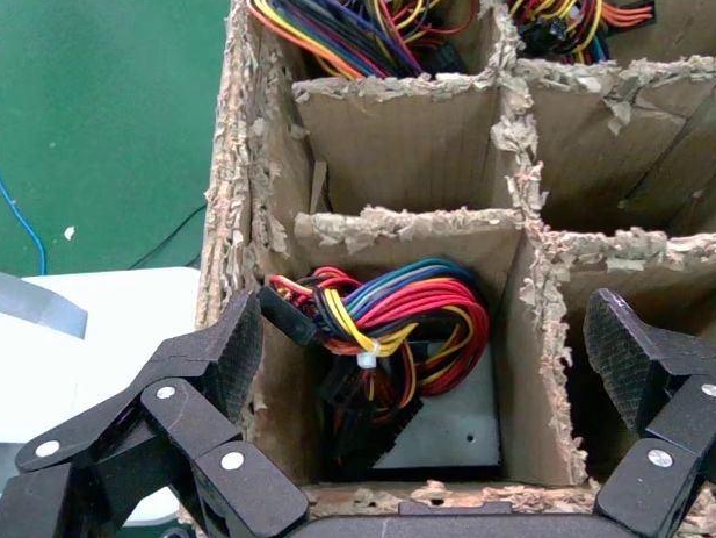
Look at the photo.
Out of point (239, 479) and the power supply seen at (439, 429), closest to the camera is point (239, 479).
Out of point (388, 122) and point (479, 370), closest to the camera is point (388, 122).
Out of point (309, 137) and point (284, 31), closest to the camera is point (284, 31).
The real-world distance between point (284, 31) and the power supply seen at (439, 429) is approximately 8.0 inches.
